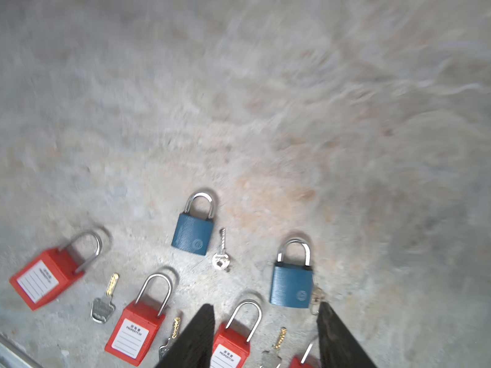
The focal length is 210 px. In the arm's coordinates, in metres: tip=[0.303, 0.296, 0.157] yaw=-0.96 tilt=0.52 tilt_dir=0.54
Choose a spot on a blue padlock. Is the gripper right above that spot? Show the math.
Blue padlock: pixel (291, 286)
Where the gripper would land: (253, 253)
Gap right in the picture ≈ 0.041 m
Gap up in the picture ≈ -0.031 m
Picture right, in the arm's axes = (cos(yaw), sin(yaw)) = (cos(-0.96), sin(-0.96)) = (0.574, -0.819)
Picture up, in the arm's axes = (-sin(yaw), cos(yaw)) = (0.819, 0.574)
Move = gap right × picture right + gap up × picture up = 0.041 × (0.574, -0.819) + (-0.031) × (0.819, 0.574) = (-0.002, -0.051) m
New position = tip + move = (0.303, 0.296) + (-0.002, -0.051) = (0.301, 0.245) m
Length of the move = √((-0.002)² + (-0.051)²) = 0.051 m
Lined up (within 0.02 m)? 0.051 ≥ 0.02, so no
